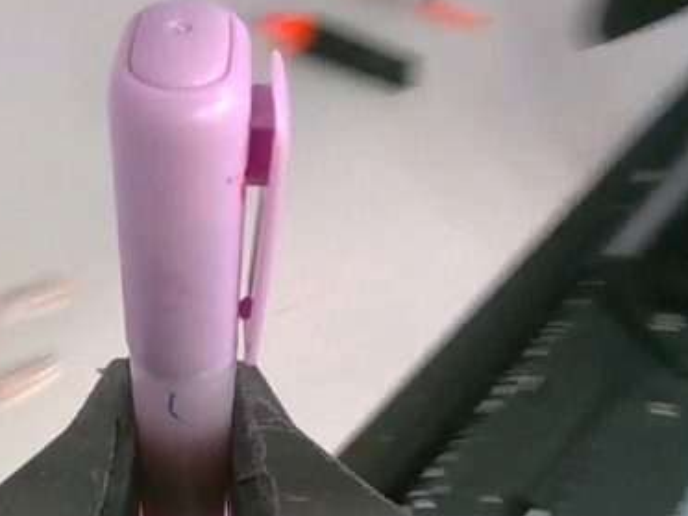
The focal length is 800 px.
Between the spot at pixel 374,150 and the spot at pixel 407,500, the one that lies farther from the camera is the spot at pixel 374,150.
The spot at pixel 374,150 lies at a distance from the spot at pixel 407,500 of about 0.199 m.
The spot at pixel 104,6 sits 0.434 m from the camera.
Along the camera's viewing axis, the spot at pixel 259,505 is 0.081 m out.
Looking through the camera, the spot at pixel 537,341 is about 0.474 m away.
The range from the camera to the spot at pixel 411,276 is 0.456 m.
Taking depth into account, the spot at pixel 411,276 and the spot at pixel 104,6 are 0.229 m apart.
